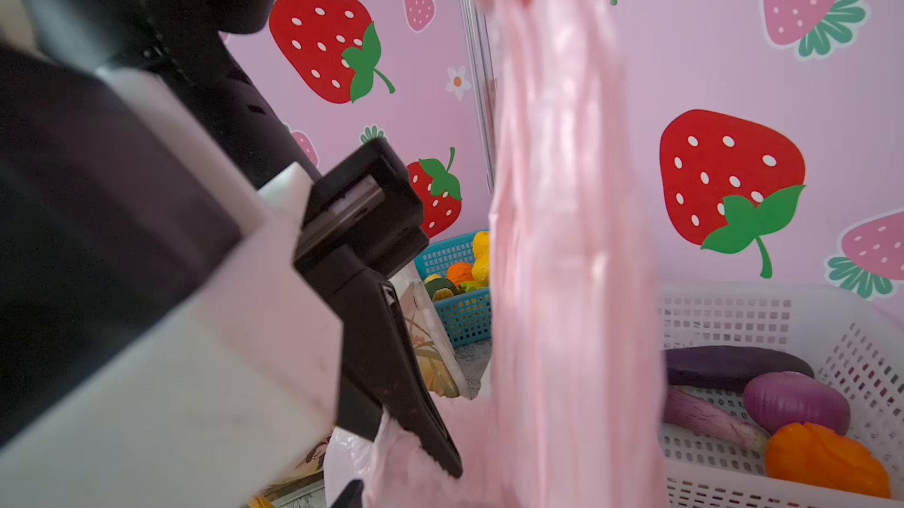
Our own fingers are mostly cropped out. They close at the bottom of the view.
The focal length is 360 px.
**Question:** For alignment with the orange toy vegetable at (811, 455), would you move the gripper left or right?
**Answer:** right

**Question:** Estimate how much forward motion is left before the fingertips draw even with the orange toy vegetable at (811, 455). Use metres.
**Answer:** 0.137 m

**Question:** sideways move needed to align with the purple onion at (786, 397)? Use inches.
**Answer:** right 11.9 in

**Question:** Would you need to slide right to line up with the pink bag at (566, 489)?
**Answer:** yes

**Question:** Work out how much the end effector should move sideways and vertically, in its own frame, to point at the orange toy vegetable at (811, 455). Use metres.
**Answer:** right 0.282 m / down 0.149 m

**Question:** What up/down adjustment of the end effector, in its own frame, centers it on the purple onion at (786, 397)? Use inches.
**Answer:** down 5.6 in

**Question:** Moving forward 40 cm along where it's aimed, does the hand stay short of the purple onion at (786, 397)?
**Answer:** no

